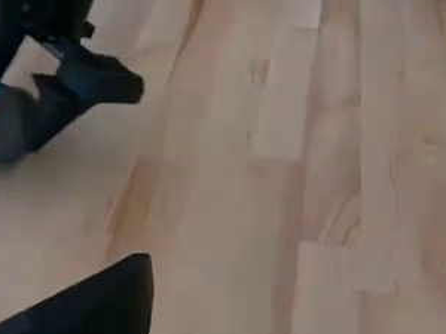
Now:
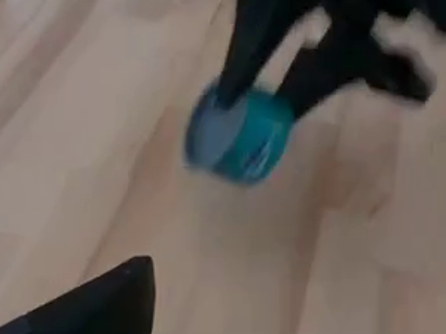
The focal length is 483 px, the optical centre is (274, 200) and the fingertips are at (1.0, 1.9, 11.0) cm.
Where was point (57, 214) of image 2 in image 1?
[44, 277]
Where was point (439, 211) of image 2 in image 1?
[404, 230]
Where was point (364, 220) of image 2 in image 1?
[338, 247]
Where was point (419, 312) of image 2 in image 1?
[398, 330]
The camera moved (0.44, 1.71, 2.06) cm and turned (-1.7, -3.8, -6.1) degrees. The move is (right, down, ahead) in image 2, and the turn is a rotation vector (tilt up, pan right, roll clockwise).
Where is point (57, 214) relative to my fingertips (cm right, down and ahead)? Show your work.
Same point in image 1: (44, 277)
Lens distortion: small
With the camera's turn undone = (44, 277) rotated by (1.7, 3.8, 6.1) degrees = (77, 238)
Parallax in y = 238 − 214 = 24 px
Pixels from centre = 238 − 200 = 38 px
Depth = (focal length × move down − pixels from centre × move ahead) / parallax = (483 × 1.71 − 38 × 2.06) / 24 = (825.93 − 78.28) / 24 = 747.65 / 24 = 31.2 cm
Right of the camera = (x − centre x) × depth / focal length = (57 − 274) × 31.2 / 483 = -14.0 cm
Down from the camera = (y − centre y) × depth / focal length = (214 − 200) × 31.2 / 483 = 0.9 cm
Offset = (right, down, depth) − fingertips = (-14.0, 0.9, 31.2) − (1.0, 1.9, 11.0) = (-15.0, -1.0, 20.2) cm
Between the fingers? no
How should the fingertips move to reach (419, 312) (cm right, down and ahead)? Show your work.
Same point in image 1: (398, 330)
Lens distortion: small
With the camera's turn undone = (398, 330) rotated by (1.7, 3.8, 6.1) degrees = (418, 331)
Parallax in y = 331 − 312 = 19 px
Pixels from centre = 331 − 200 = 131 px
Depth = (focal length × move down − pixels from centre × move ahead) / parallax = (483 × 1.71 − 131 × 2.06) / 19 = (825.93 − 269.86) / 19 = 556.07 / 19 = 29.3 cm
Right of the camera = (x − centre x) × depth / focal length = (419 − 274) × 29.3 / 483 = 8.8 cm
Down from the camera = (y − centre y) × depth / focal length = (312 − 200) × 29.3 / 483 = 6.8 cm
Offset = (right, down, depth) − fingertips = (8.8, 6.8, 29.3) − (1.0, 1.9, 11.0) = (7.8, 4.9, 18.3) cm
Between the fingers? no
